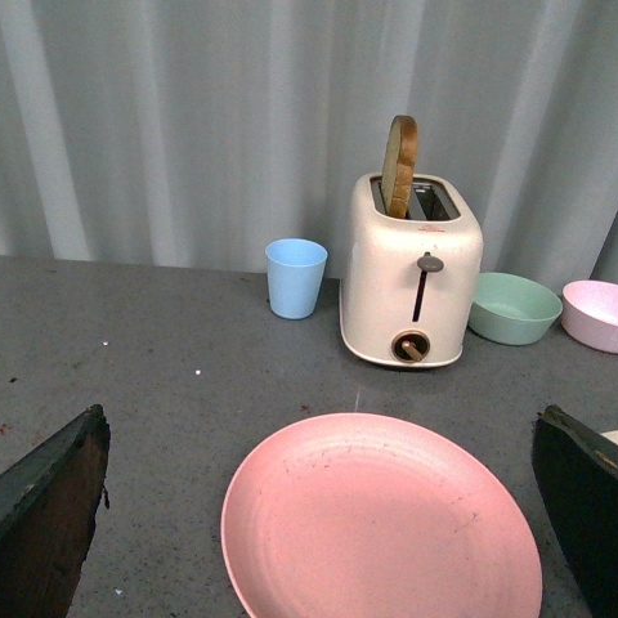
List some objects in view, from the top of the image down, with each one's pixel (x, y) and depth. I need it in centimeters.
wooden bread slice: [401, 153]; 53.3 cm
blue cup: [296, 267]; 61.0 cm
cream toaster: [407, 286]; 51.1 cm
green bowl: [506, 308]; 70.4 cm
pink oval plate: [346, 515]; 41.4 cm

